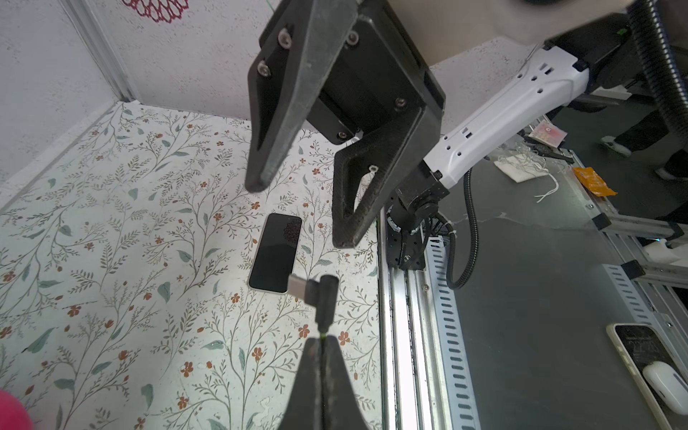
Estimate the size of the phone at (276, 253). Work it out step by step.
True size ≈ 14.4 cm
Edges: (266, 290), (287, 215)
Size in the image = √((287 - 266)² + (290 - 215)²) = 78 px
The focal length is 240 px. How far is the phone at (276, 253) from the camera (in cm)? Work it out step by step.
Distance = focal length × true size / size in the image = 240 × 14.4 / 78 = 44.3 cm
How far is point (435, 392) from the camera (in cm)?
34.3
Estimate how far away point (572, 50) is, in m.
0.29
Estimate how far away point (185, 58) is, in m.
0.62
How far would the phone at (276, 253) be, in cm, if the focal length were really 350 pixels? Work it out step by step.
Distance = focal length × true size / size in the image = 350 × 14.4 / 78 = 64.6 cm
